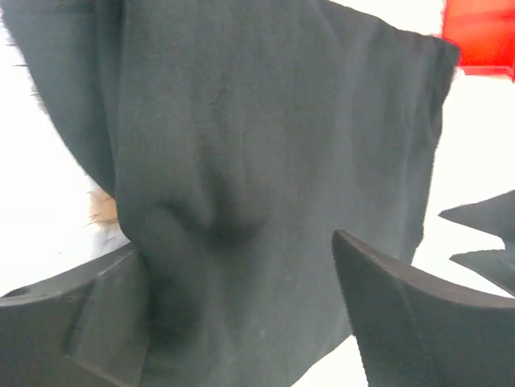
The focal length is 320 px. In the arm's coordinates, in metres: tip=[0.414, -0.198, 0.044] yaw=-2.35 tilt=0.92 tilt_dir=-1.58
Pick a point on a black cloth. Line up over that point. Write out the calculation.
Black cloth: at (247, 128)
Going straight down, the gripper lands at: (235, 228)
Offset right in the image: about 0.011 m
Offset up in the image: about 0.047 m
Image right, in the arm's axes = (cos(yaw), sin(yaw)) = (cos(-2.35), sin(-2.35)) = (-0.703, -0.711)
Image up, in the arm's axes = (-sin(yaw), cos(yaw)) = (0.711, -0.703)
Move = offset right * image right + offset up * image up = 0.011 * (-0.703, -0.711) + 0.047 * (0.711, -0.703) = (0.026, -0.041) m
New position = tip + move = (0.414, -0.198) + (0.026, -0.041) = (0.440, -0.239) m
Distance to move = sqrt(0.026^2 + (-0.041)^2) = 0.049 m
Lined up to begin with (within 0.02 m)? 0.049 >= 0.02, so no
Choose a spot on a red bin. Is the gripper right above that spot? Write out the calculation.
Red bin: at (479, 26)
Going straight down, the gripper lands at: (235, 228)
Offset right in the image: about 0.272 m
Offset up in the image: about 0.126 m
Image right, in the arm's axes = (cos(yaw), sin(yaw)) = (cos(-2.35), sin(-2.35)) = (-0.703, -0.711)
Image up, in the arm's axes = (-sin(yaw), cos(yaw)) = (0.711, -0.703)
Move = offset right * image right + offset up * image up = 0.272 * (-0.703, -0.711) + 0.126 * (0.711, -0.703) = (-0.102, -0.282) m
New position = tip + move = (0.414, -0.198) + (-0.102, -0.282) = (0.312, -0.480) m
Distance to move = sqrt((-0.102)^2 + (-0.282)^2) = 0.300 m
Lined up (within 0.02 m)? 0.300 >= 0.02, so no
